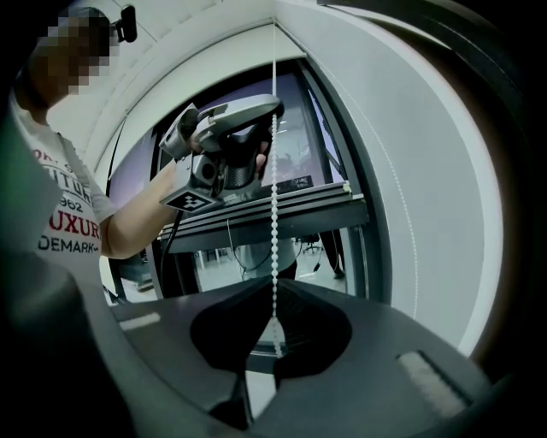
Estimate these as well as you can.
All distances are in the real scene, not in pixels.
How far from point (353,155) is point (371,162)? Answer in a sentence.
I'd say 5.6 centimetres.
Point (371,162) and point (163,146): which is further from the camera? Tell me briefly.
Farther: point (371,162)
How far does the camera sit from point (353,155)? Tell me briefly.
Roughly 32.0 centimetres.
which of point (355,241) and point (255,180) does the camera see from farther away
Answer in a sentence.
The farther one is point (355,241).
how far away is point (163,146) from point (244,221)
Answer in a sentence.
That's roughly 28.9 centimetres.
